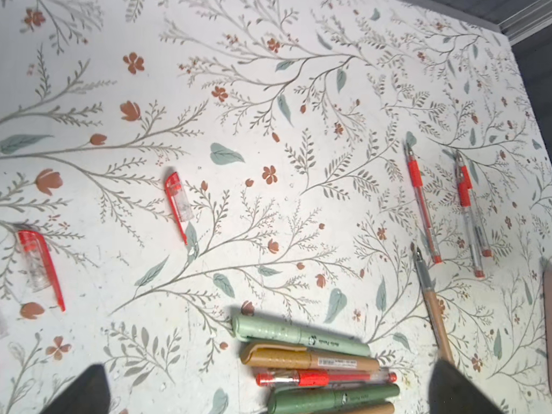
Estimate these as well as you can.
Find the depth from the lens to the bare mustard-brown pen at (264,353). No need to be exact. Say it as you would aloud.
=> Two hundred sixty-seven millimetres.
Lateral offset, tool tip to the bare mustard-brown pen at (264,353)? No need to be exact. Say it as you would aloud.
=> Left: one millimetre.
